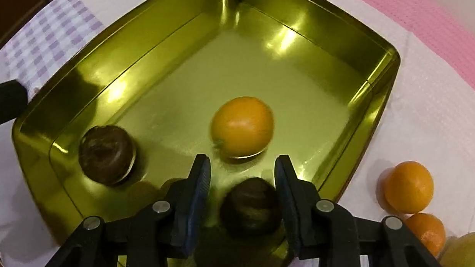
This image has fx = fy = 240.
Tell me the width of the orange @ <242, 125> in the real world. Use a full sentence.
The width of the orange @ <242, 125> is 1.4 inches.

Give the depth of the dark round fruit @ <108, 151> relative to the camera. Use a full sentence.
The distance from the camera to the dark round fruit @ <108, 151> is 4.9 inches.

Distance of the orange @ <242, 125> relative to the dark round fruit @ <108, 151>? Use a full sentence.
The estimated distance from the orange @ <242, 125> to the dark round fruit @ <108, 151> is 3.3 inches.

